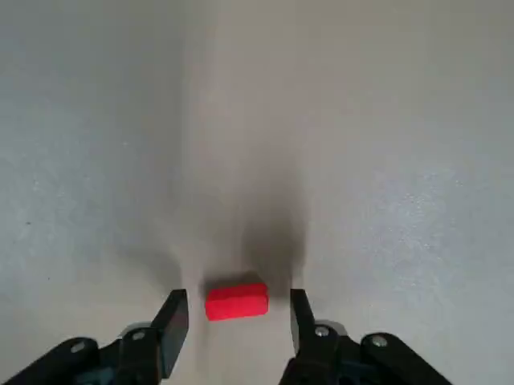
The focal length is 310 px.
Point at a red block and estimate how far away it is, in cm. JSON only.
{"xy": [239, 301], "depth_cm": 15.8}
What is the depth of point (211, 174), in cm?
15.3
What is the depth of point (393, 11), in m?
0.136
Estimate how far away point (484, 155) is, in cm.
14.5
